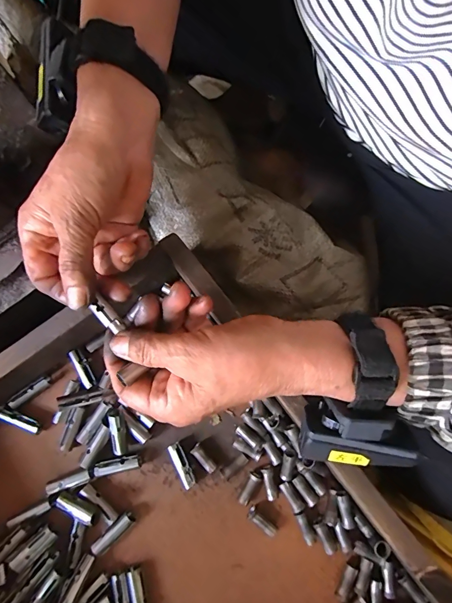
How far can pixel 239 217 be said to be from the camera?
0.36m

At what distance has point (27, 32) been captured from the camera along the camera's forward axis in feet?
1.17

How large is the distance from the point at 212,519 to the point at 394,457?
163mm

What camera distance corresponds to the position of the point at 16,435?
326 millimetres

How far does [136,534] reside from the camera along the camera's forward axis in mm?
307

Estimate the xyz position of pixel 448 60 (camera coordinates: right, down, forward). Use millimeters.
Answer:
(134, -145, 227)

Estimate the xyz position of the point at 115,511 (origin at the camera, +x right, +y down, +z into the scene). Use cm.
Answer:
(-9.0, 17.0, 30.5)

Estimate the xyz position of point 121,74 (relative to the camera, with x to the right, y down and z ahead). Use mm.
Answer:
(-66, -144, 239)

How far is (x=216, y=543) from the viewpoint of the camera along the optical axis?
310 millimetres

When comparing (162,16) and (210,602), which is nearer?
(162,16)

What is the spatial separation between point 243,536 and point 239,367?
0.18 m

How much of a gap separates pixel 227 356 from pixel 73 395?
0.18 meters

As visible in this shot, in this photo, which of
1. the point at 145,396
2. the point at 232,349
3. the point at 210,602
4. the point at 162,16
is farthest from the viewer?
the point at 210,602

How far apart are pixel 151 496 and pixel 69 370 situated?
0.426 feet

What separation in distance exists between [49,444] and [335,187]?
49.5 centimetres

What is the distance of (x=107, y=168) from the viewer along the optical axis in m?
0.23

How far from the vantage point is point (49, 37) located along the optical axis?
262mm

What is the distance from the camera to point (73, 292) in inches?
9.62

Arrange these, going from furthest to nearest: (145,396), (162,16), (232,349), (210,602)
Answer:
(210,602)
(162,16)
(145,396)
(232,349)

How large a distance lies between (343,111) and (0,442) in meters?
0.42

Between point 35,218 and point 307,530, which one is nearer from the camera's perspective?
point 35,218

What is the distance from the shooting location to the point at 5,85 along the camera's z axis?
1.119 feet
